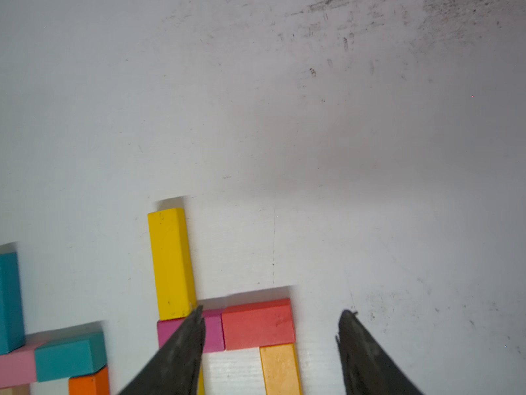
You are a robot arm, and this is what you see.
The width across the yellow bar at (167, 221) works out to 3.3 cm.
